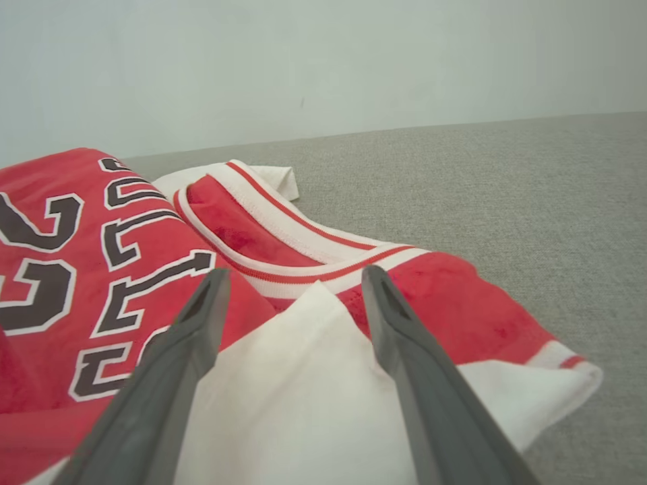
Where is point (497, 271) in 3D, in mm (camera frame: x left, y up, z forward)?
(-89, -15, 172)

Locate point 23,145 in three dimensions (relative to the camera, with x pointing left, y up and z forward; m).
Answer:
(0.583, 0.190, 0.617)

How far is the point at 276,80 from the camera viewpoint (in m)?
0.510

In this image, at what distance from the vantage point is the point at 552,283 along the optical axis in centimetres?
16.1

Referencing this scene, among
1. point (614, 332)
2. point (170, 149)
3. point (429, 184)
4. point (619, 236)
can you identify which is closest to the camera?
point (614, 332)

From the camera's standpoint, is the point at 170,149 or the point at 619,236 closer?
the point at 619,236

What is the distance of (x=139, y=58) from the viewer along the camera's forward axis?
0.512m

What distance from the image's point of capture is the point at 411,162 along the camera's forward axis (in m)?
0.281

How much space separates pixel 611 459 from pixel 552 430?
0.018 metres

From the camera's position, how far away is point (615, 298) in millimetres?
151

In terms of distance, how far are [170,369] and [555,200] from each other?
23.6 cm

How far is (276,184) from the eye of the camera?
0.759ft

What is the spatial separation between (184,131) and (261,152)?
0.285 m

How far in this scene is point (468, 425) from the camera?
2.35 inches

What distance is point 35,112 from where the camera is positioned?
57.6 cm

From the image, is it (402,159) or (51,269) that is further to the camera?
(402,159)

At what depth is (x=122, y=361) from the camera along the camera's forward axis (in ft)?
0.454

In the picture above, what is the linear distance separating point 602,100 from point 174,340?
24.32 inches

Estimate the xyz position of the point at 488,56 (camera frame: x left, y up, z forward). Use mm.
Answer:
(-219, 247, 463)

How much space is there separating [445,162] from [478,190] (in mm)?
52

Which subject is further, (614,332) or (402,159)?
(402,159)

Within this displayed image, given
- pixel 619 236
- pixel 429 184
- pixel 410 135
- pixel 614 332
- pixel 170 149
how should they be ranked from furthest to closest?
1. pixel 170 149
2. pixel 410 135
3. pixel 429 184
4. pixel 619 236
5. pixel 614 332

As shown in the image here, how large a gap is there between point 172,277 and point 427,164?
0.213 meters
